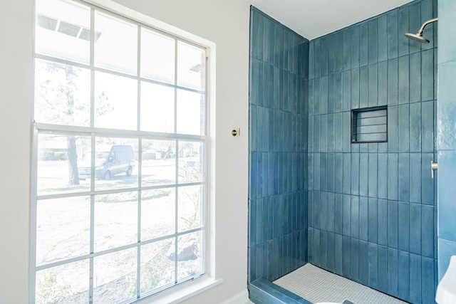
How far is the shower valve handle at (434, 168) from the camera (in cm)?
144.4
